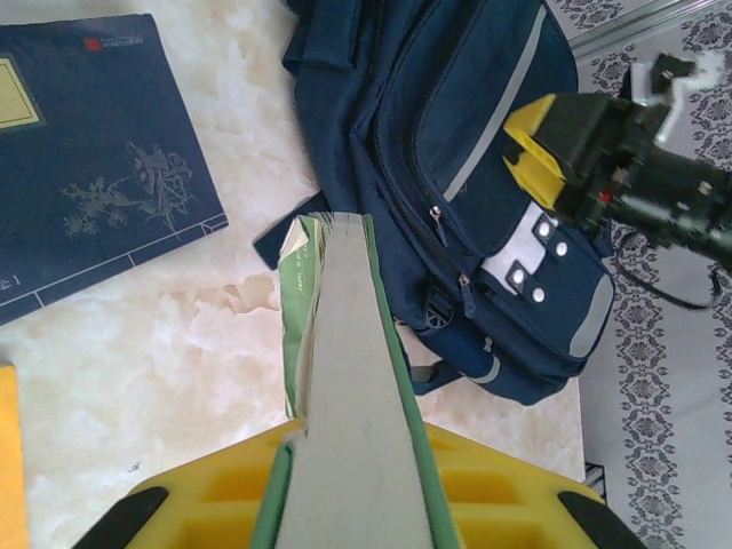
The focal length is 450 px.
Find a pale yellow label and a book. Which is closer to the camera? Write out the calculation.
Pale yellow label: at (21, 103), depth ≈ 22.2 cm
Book: at (108, 189), depth ≈ 24.9 cm
Compare the depths: 22.2 < 24.9
Closer to the camera: pale yellow label
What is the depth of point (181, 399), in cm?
27.6
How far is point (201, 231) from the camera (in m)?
0.287
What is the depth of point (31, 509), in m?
0.220
